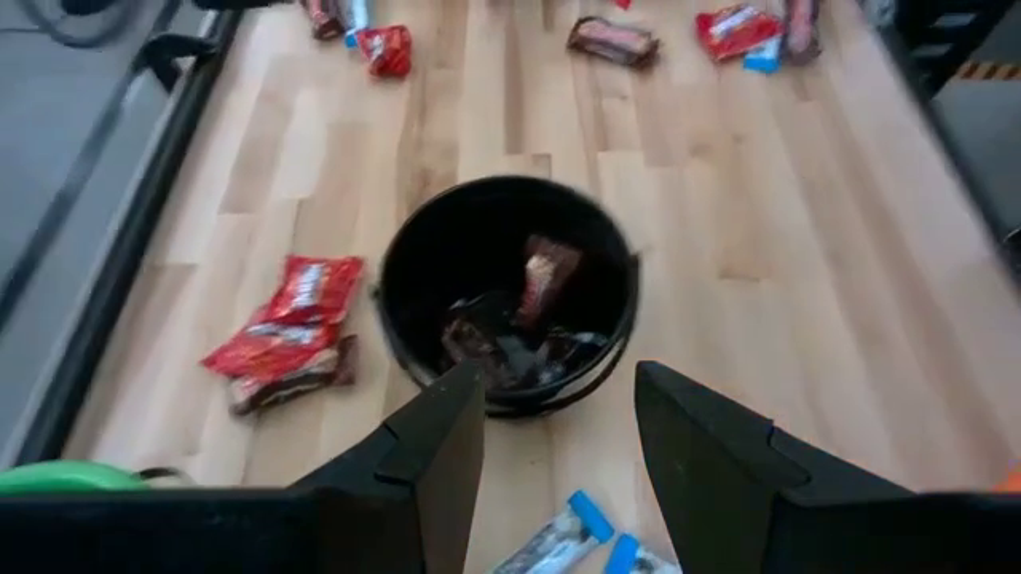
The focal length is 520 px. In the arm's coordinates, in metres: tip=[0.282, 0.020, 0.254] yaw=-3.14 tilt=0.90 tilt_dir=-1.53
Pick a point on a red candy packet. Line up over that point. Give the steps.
Red candy packet: pixel (310, 300)
Going straight down, the gripper lands at: (551, 532)
Offset right in the picture ≈ -0.179 m
Offset up in the picture ≈ 0.159 m
Picture right, in the arm's axes = (cos(yaw), sin(yaw)) = (cos(-3.14), sin(-3.14)) = (-1.000, -0.002)
Picture up, in the arm's axes = (-sin(yaw), cos(yaw)) = (0.002, -1.000)
Move = offset right × picture right + offset up × picture up = -0.179 × (-1.000, -0.002) + 0.159 × (0.002, -1.000) = (0.179, -0.159) m
Goal = tip + move = (0.282, 0.020) + (0.179, -0.159) = (0.461, -0.139) m
Length of the move = √(0.179² + (-0.159)²) = 0.239 m
Lined up before the move (within 0.02 m)? 0.239 ≥ 0.02, so no
